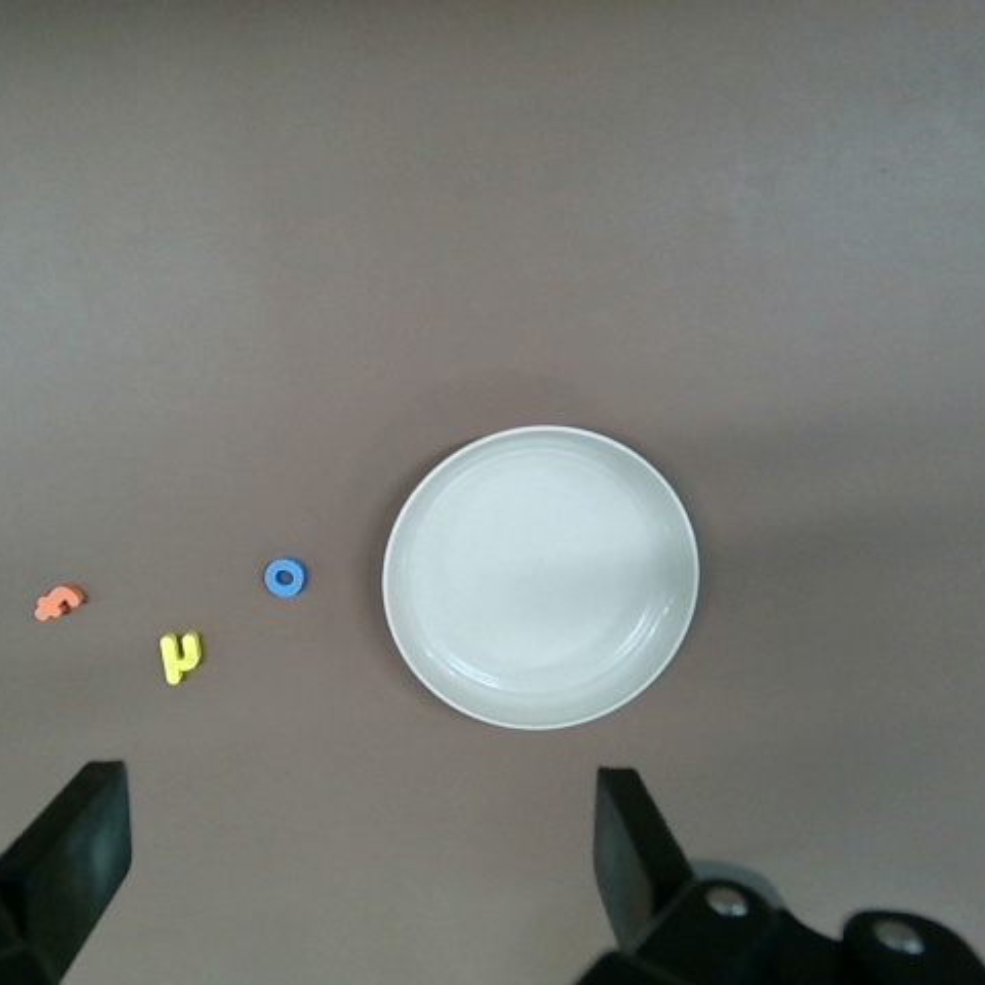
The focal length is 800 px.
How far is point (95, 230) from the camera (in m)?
0.477
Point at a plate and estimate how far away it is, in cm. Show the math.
Pixel: (542, 559)
Endpoints: (382, 577), (696, 577)
Size in the image = 696 - 382 = 314 px
Physical size ≈ 19.7 cm
Distance = focal length * physical size / size in the image = 800 * 19.7 / 314 = 50.2 cm
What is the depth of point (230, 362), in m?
0.492
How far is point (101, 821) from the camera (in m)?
0.137
